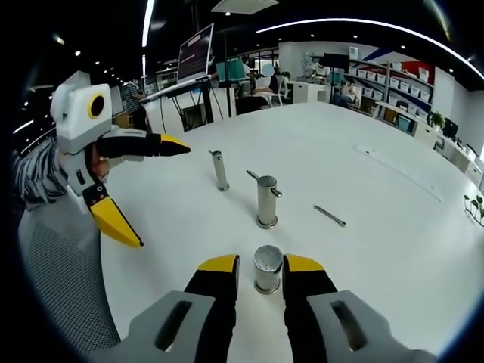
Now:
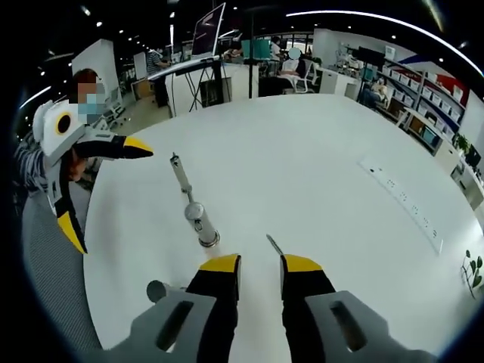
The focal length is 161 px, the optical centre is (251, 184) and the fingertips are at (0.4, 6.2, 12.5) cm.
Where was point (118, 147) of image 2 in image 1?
[154, 143]
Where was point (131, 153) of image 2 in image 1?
[167, 149]
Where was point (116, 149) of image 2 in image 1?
[150, 145]
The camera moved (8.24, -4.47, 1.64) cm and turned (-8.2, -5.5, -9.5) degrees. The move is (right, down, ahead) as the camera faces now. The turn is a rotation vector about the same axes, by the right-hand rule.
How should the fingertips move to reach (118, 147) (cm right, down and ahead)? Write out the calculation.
Same point in image 1: (154, 143)
Lens distortion: too large to triangulate
Estimated depth ≈ 15.5 cm
Right of the camera ≈ -17.9 cm
Down from the camera ≈ -5.0 cm
Offset = (right, down, depth) - fingertips = (-17.9, -5.0, 15.5) - (0.4, 6.2, 12.5) = (-18.3, -11.2, 3.0) cm
Between the fingers? no
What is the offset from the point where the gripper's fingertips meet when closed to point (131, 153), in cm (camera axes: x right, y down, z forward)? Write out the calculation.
Same point in image 1: (167, 149)
Lens distortion: too large to triangulate
Estimated depth ≈ 16.7 cm
Right of the camera ≈ -16.2 cm
Down from the camera ≈ -4.2 cm
Offset = (right, down, depth) - fingertips = (-16.2, -4.2, 16.7) - (0.4, 6.2, 12.5) = (-16.6, -10.4, 4.2) cm
Between the fingers? no
